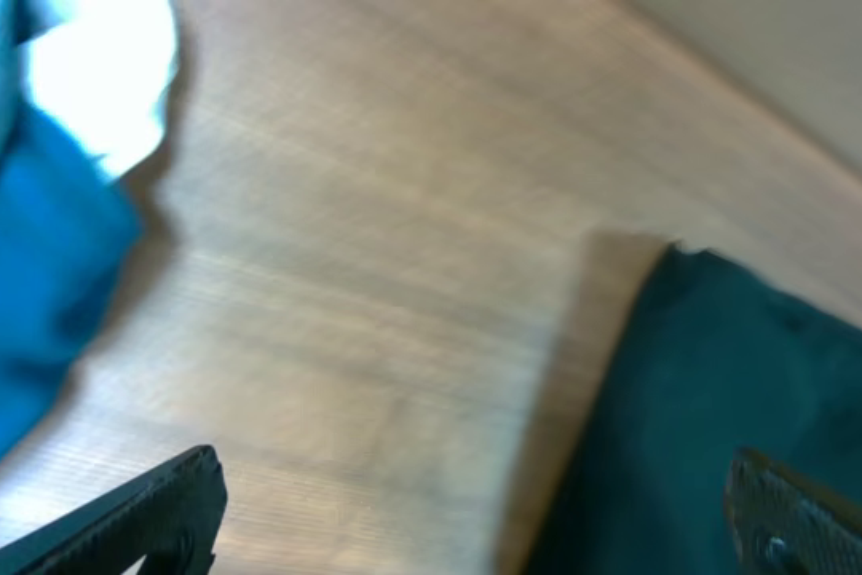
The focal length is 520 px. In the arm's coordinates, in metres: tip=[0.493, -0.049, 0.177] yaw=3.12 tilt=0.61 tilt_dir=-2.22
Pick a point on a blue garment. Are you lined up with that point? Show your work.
Blue garment: at (53, 233)
Going straight down, the gripper lands at: (337, 361)
Offset right in the picture ≈ -0.109 m
Offset up in the picture ≈ 0.055 m
Picture right, in the arm's axes = (cos(yaw), sin(yaw)) = (cos(3.12), sin(3.12)) = (-1.000, 0.022)
Picture up, in the arm's axes = (-sin(yaw), cos(yaw)) = (-0.022, -1.000)
Move = offset right × picture right + offset up × picture up = -0.109 × (-1.000, 0.022) + 0.055 × (-0.022, -1.000) = (0.108, -0.057) m
New position = tip + move = (0.493, -0.049) + (0.108, -0.057) = (0.601, -0.106) m
Distance to move = √(0.108² + (-0.057)²) = 0.122 m
Lined up (within 0.02 m)? 0.122 ≥ 0.02, so no
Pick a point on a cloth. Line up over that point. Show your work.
Cloth: at (744, 372)
Going straight down, the gripper lands at: (337, 361)
Offset right in the picture ≈ 0.250 m
Offset up in the picture ≈ -0.013 m
Picture right, in the arm's axes = (cos(yaw), sin(yaw)) = (cos(3.12), sin(3.12)) = (-1.000, 0.022)
Picture up, in the arm's axes = (-sin(yaw), cos(yaw)) = (-0.022, -1.000)
Move = offset right × picture right + offset up × picture up = 0.250 × (-1.000, 0.022) + (-0.013) × (-0.022, -1.000) = (-0.250, 0.018) m
New position = tip + move = (0.493, -0.049) + (-0.250, 0.018) = (0.243, -0.031) m
Distance to move = √((-0.250)² + 0.018²) = 0.251 m
Lined up before the move (within 0.02 m)? 0.251 ≥ 0.02, so no
